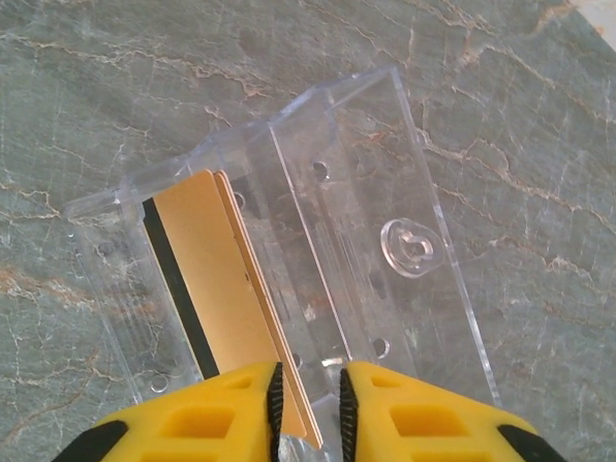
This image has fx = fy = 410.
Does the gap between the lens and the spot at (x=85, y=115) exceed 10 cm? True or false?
true
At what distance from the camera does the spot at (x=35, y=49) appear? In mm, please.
about 162 mm
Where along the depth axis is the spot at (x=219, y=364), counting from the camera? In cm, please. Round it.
about 14 cm
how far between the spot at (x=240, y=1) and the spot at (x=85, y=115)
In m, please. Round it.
about 0.09 m
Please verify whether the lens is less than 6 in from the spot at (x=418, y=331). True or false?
false
